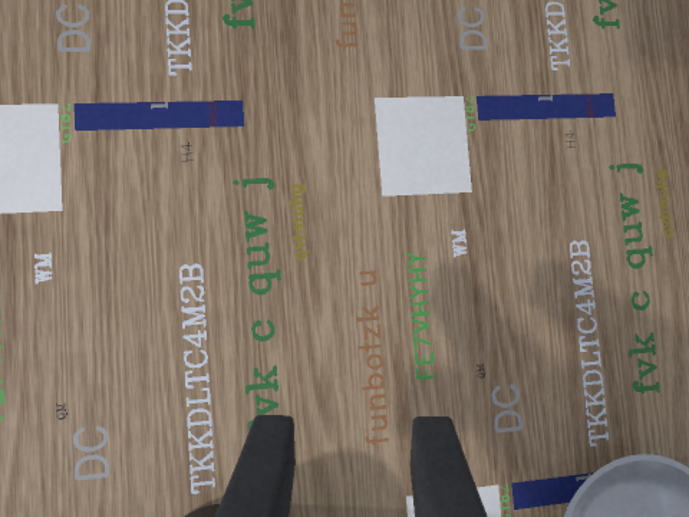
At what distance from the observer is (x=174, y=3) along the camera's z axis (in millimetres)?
350

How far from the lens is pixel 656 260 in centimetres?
37.3

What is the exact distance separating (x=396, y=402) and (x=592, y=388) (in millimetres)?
108

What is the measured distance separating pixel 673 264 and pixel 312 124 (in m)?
0.216

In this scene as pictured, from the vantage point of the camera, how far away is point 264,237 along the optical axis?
345mm

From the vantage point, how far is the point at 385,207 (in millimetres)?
355

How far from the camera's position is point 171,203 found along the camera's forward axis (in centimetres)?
34.0

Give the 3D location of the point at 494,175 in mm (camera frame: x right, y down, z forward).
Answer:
(81, -45, 364)

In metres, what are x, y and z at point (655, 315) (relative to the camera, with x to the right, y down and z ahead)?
(0.172, 0.031, 0.369)

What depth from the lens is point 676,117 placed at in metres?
0.383

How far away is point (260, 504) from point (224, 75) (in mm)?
259

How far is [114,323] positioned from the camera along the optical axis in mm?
331

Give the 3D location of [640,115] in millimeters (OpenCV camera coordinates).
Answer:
(169, -81, 380)

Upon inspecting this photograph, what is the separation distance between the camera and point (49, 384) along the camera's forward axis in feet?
1.066

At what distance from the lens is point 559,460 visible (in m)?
0.354

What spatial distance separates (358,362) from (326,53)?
16.2 centimetres
